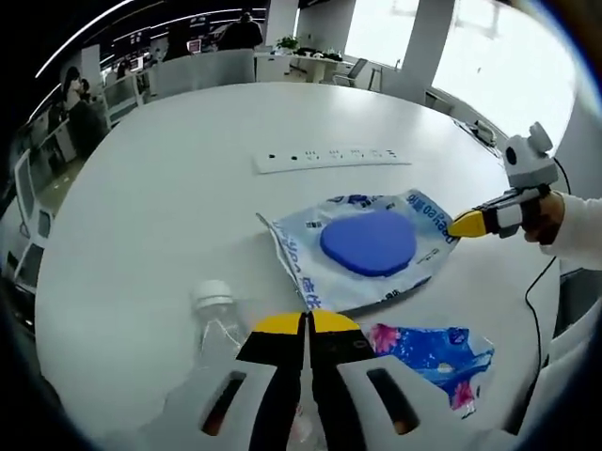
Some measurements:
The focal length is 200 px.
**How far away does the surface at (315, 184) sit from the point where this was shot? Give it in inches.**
9.9 inches

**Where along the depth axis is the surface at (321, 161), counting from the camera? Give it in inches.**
11.3 inches

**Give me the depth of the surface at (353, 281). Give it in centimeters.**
16.3 centimeters

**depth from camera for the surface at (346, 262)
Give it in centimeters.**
17.0 centimeters

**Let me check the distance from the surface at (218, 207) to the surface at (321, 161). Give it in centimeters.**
16.3 centimeters

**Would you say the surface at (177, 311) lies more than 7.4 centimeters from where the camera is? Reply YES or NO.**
YES

